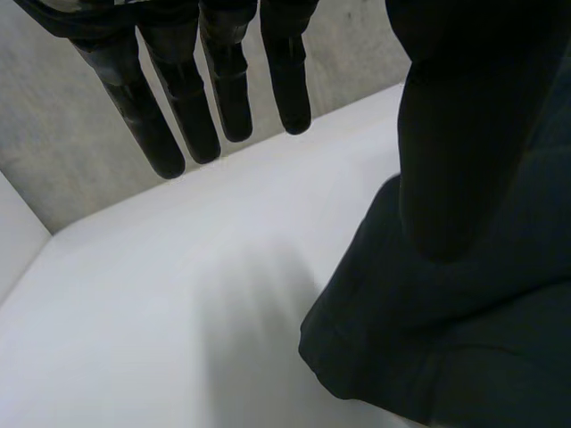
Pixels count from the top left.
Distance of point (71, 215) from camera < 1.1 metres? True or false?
True.
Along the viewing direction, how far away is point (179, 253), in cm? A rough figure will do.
43 centimetres.
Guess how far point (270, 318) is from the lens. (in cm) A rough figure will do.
29 centimetres.
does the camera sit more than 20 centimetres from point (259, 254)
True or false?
True.
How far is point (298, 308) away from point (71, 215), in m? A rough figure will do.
0.55 metres.
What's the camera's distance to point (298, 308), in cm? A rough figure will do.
29 centimetres.
